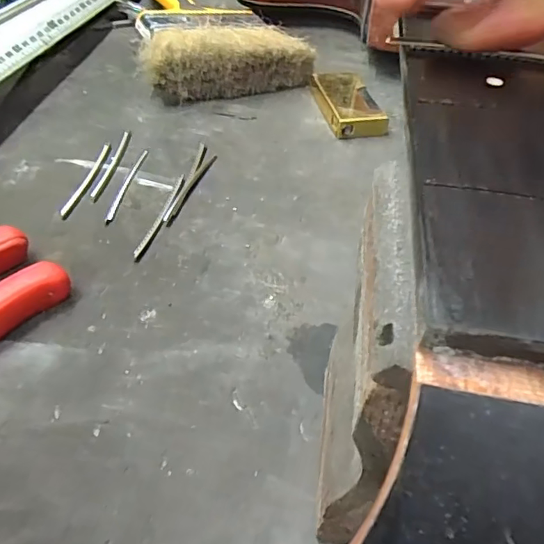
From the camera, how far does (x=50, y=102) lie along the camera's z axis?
342mm

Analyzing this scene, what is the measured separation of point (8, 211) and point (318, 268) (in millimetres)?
164

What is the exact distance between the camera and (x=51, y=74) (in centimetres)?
37.5

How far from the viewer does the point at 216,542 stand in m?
0.158

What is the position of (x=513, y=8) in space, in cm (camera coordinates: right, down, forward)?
(6.2, -6.8, 13.1)

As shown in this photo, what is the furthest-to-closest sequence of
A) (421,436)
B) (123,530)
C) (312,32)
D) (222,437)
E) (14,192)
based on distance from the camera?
(312,32)
(14,192)
(222,437)
(123,530)
(421,436)

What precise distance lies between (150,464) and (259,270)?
0.103m

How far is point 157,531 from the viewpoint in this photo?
16.0 centimetres

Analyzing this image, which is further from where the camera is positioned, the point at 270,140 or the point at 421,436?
the point at 270,140

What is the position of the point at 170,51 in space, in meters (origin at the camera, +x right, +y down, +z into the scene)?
(-0.065, -0.141, 0.325)

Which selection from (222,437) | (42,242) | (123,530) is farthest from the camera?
(42,242)

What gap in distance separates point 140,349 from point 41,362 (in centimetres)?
3.9

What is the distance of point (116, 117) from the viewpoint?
13.23 inches

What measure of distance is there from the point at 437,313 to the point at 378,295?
23 millimetres

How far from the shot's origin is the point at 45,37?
0.352 meters

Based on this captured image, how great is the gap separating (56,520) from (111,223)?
0.146 m

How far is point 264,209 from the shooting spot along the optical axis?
0.278 metres

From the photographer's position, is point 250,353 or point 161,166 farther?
point 161,166

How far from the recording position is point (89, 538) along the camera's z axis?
158 millimetres

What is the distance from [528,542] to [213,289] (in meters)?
0.183

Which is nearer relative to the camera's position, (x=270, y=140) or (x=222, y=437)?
(x=222, y=437)

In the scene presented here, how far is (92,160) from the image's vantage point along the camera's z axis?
30.2cm

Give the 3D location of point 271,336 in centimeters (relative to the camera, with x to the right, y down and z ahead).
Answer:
(0.0, 2.8, 21.7)
